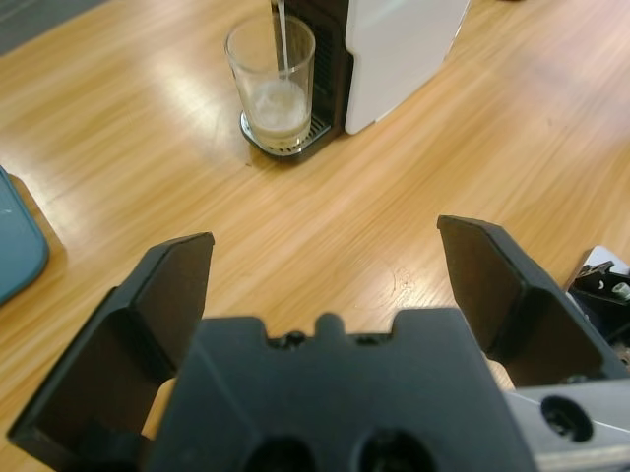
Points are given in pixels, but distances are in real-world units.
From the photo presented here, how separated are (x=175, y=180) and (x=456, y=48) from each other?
16.57 inches

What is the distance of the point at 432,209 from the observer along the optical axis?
12.44 inches

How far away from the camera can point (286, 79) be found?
0.231 m

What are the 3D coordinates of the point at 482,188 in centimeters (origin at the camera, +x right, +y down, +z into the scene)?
(18.2, -7.5, 33.0)

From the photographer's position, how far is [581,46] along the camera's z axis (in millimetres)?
438

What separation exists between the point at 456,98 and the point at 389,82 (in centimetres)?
12.4

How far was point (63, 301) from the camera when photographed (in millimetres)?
260

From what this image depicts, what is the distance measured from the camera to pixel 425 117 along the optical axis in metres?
0.363

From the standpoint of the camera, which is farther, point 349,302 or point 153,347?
point 349,302

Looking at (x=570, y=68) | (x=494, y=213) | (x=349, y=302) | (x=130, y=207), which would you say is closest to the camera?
(x=349, y=302)

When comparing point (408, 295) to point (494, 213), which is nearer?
point (408, 295)

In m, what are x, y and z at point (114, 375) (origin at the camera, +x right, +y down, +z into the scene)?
(-0.050, 0.029, 0.070)

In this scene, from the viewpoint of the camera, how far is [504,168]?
1.119ft

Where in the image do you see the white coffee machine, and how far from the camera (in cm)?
(394,44), 26.8 cm

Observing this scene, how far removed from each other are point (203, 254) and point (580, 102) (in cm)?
52.9

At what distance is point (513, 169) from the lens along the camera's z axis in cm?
34.2

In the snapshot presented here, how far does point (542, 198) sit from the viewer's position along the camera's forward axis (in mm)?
329

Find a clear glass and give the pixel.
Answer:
(274, 85)
